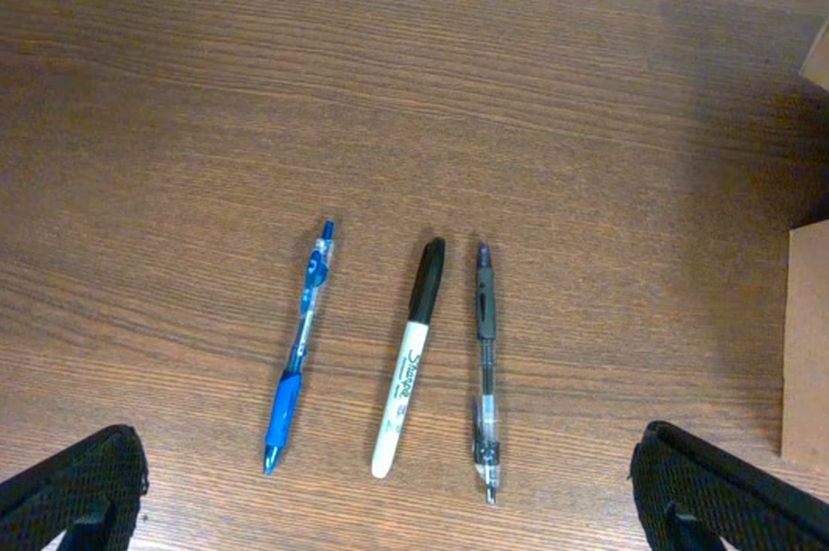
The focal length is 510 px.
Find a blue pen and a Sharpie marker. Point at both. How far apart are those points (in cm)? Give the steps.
Blue pen: pixel (290, 385), depth ≈ 27.7 cm
Sharpie marker: pixel (432, 262), depth ≈ 28.8 cm
Offset in the image plane ≈ 10.3 cm
Depth offset = 28.8 - 27.7 = 1.1 cm
Straight-line distance = √(offset in the image plane² + depth offset²) = √(10.3² + 1.1²) = 10.4 cm
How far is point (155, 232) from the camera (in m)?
0.300
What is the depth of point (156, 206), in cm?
30.3
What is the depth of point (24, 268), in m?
0.297
